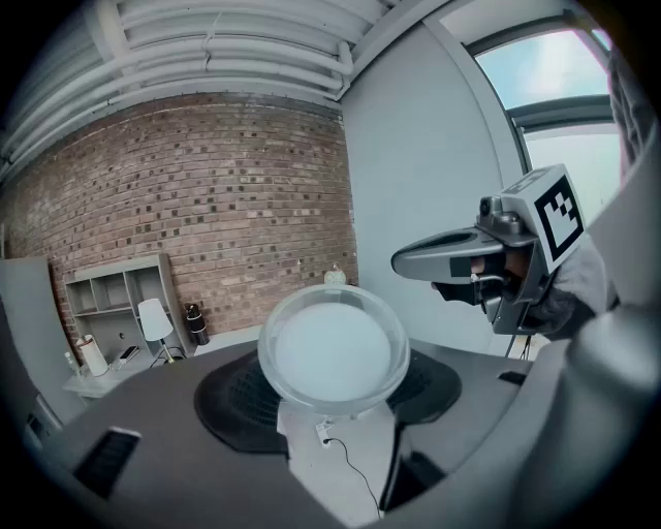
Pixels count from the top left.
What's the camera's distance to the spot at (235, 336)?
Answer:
854 millimeters
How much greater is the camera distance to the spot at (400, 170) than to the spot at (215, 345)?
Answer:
156 millimeters
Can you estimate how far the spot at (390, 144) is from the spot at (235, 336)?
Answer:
1663 millimeters
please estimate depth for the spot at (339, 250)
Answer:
1273 millimeters
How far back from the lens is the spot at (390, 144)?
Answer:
902 millimeters
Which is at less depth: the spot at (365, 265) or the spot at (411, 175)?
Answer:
the spot at (411, 175)
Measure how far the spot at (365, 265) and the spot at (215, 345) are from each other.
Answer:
1228 millimeters
